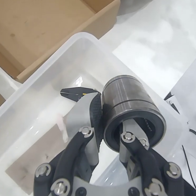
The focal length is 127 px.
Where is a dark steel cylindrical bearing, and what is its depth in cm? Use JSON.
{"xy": [131, 107], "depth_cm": 10.4}
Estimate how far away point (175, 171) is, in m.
0.072
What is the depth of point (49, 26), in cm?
24.9
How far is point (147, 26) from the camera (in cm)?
28.8
